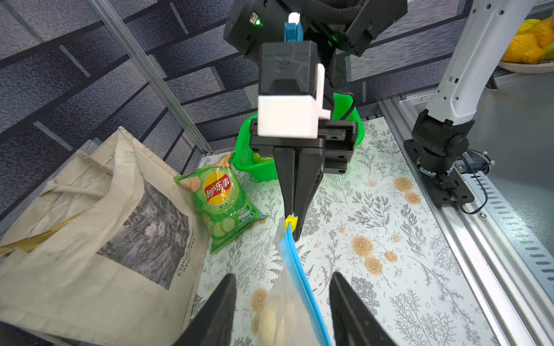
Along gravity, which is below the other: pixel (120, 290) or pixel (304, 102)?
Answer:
pixel (120, 290)
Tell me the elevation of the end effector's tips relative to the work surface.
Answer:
about 0.332m
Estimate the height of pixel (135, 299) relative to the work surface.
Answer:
about 0.141m
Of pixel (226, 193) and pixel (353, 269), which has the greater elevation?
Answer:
pixel (226, 193)
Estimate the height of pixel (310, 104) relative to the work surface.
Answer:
about 0.375m
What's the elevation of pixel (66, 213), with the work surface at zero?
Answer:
about 0.230m
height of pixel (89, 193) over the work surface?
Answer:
about 0.233m
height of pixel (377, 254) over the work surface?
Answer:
about 0.000m
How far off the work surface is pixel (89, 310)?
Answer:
about 0.194m
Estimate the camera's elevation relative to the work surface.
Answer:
about 0.431m
